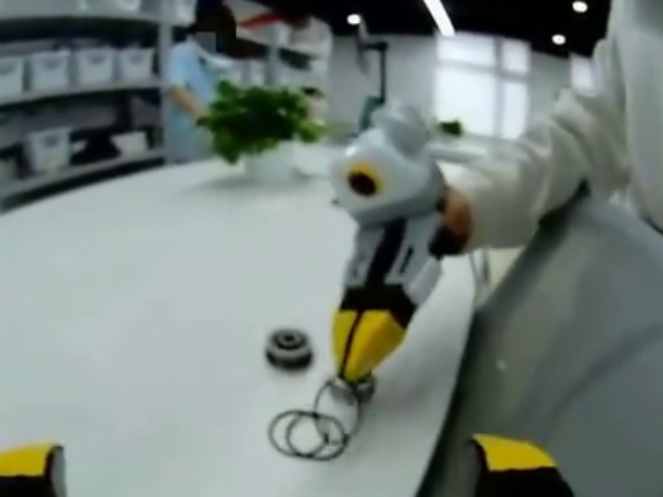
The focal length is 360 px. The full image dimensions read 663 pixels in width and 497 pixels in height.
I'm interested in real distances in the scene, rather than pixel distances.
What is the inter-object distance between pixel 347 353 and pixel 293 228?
1.480ft

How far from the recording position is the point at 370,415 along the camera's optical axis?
0.841 ft

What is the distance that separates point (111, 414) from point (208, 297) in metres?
0.201

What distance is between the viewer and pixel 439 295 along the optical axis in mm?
454

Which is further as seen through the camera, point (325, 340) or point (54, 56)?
point (54, 56)

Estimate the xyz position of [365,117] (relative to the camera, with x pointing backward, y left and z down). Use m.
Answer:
(-2.221, -0.249, -0.848)

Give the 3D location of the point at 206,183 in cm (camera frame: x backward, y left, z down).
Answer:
(-102.3, 37.1, -20.4)

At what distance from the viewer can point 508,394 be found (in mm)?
271

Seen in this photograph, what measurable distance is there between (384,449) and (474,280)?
0.345 metres

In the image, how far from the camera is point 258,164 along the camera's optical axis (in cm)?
97.1

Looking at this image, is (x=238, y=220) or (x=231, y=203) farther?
(x=231, y=203)

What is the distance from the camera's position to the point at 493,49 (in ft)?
13.705

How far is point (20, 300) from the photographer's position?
0.341 m

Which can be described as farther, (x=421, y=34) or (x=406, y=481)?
(x=421, y=34)

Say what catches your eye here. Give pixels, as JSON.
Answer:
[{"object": "rings", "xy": [310, 434]}]

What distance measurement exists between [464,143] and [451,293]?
427.2 cm

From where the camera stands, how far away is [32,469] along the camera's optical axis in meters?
0.056

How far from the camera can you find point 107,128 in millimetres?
2402
